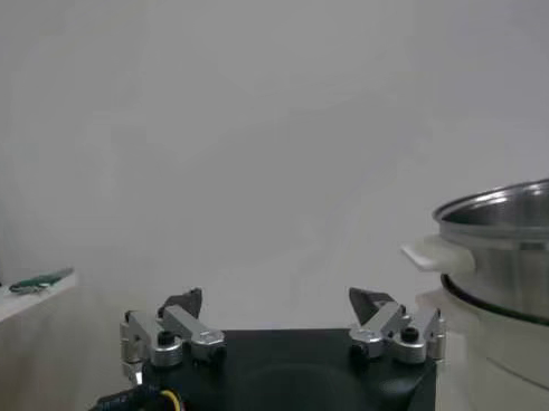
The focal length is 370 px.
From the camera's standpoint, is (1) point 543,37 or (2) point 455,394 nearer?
(2) point 455,394

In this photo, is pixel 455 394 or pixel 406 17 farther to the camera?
pixel 406 17

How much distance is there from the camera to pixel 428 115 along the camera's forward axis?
0.63 metres

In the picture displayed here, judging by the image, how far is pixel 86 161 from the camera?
2.264 ft

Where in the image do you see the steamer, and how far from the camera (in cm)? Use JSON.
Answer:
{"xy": [533, 251], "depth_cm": 26.6}

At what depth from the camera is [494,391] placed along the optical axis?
0.33 meters

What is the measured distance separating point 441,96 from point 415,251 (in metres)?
0.38

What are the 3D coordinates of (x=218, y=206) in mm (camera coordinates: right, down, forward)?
(-104, 1, 675)

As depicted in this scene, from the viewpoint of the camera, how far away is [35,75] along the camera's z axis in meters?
0.69

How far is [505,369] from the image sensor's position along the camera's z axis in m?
0.31

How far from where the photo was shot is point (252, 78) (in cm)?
65.2

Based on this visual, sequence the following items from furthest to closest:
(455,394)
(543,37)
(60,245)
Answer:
(60,245), (543,37), (455,394)

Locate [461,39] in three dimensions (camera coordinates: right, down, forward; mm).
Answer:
(308, -274, 619)

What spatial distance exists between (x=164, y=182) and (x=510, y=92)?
0.61 meters

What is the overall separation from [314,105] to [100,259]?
503mm

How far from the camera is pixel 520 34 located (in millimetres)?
612

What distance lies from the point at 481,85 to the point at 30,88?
821 millimetres

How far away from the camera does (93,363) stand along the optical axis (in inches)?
28.49
